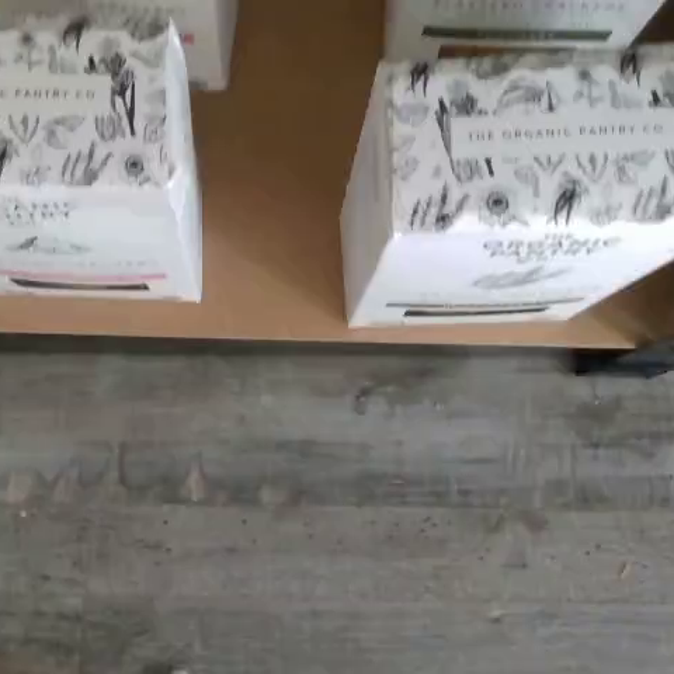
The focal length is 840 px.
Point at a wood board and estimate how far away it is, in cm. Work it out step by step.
Location: (275, 139)
Endpoints: (229, 339), (235, 47)
Apparent size = sqrt((235 - 229)^2 + (339 - 47)^2) = 292 px
True size: about 17.3 cm
Depth = focal length * true size / apparent size = 840 * 17.3 / 292 = 49.8 cm
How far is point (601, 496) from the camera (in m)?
0.525
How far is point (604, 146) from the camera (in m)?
0.291
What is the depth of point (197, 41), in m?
0.441
